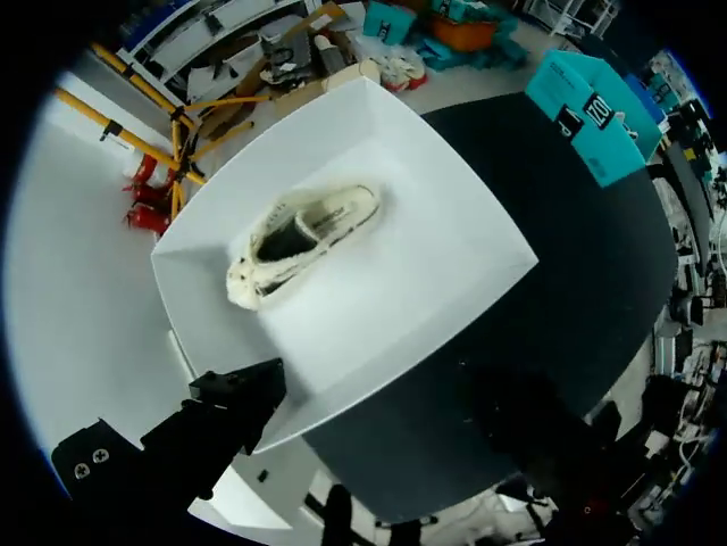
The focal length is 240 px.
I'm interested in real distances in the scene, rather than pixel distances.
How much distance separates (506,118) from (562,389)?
54.2 centimetres

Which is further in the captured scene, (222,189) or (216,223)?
(216,223)

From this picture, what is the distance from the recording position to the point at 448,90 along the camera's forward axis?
45.41 inches

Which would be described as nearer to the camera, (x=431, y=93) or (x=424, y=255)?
(x=424, y=255)

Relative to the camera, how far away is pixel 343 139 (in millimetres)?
320

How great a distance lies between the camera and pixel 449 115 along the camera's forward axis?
35.8 centimetres

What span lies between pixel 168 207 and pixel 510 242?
5.351 ft

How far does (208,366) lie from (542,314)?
0.511m

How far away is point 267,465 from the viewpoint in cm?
101.6

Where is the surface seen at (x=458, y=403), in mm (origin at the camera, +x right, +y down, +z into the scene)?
(139, 195, 326)

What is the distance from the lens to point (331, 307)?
1.128 feet

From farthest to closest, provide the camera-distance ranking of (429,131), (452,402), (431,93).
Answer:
(431,93) → (452,402) → (429,131)

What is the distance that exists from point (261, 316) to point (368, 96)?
14.19 inches

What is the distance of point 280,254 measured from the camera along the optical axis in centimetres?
29.3

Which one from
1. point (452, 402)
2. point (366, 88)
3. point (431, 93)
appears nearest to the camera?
point (366, 88)

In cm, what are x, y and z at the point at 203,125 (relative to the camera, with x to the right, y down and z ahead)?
(-124.2, -114.9, 119.1)

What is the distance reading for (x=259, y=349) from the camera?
1.107 ft

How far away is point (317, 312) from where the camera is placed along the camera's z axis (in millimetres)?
345

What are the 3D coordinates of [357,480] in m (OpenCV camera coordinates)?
(-0.024, 0.368, 0.327)

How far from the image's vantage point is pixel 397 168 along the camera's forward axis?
34.3cm

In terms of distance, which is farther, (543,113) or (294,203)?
(543,113)

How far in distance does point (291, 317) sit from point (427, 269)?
214mm

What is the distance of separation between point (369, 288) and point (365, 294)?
10 millimetres
